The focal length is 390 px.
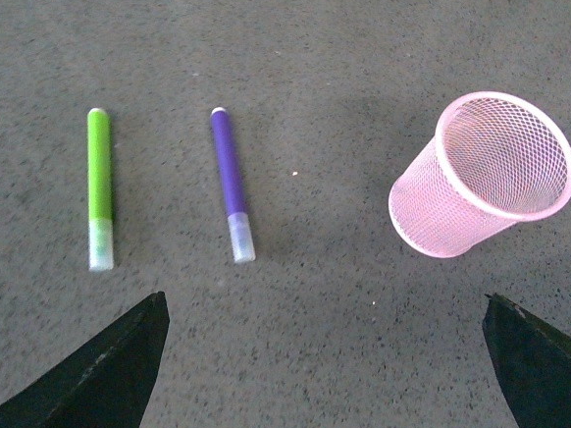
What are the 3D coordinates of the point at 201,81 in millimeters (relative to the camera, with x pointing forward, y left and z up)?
(353, 75, 118)

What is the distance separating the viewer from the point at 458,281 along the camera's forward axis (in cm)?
30.3

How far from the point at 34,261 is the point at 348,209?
9.27 inches

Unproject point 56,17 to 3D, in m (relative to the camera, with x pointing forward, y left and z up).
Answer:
(0.369, 0.214, 0.184)

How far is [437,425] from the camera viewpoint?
10.16 inches

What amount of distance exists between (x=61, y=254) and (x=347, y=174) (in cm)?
22.8

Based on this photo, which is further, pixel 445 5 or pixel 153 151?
pixel 445 5

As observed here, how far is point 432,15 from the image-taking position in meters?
0.42

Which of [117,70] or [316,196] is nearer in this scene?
[316,196]

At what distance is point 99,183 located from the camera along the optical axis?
0.959ft

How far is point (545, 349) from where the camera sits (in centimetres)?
7.8

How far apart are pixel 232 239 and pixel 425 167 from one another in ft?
0.47

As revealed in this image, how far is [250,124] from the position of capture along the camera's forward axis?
13.42 inches

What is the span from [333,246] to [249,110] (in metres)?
0.14

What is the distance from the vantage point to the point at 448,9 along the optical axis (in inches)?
16.92

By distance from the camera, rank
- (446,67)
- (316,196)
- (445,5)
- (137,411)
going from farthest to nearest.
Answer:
(445,5)
(446,67)
(316,196)
(137,411)

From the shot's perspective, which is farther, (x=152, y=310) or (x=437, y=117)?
(x=437, y=117)

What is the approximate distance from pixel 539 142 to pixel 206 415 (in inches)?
11.04

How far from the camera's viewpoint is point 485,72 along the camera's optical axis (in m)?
0.40

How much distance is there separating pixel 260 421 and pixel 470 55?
1.294 feet

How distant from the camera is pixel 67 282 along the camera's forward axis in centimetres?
27.1

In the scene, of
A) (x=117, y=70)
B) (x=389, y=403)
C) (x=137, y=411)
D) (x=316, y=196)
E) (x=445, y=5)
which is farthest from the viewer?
(x=445, y=5)

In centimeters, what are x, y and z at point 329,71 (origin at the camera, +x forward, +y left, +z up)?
(37.4, -4.1, 13.5)
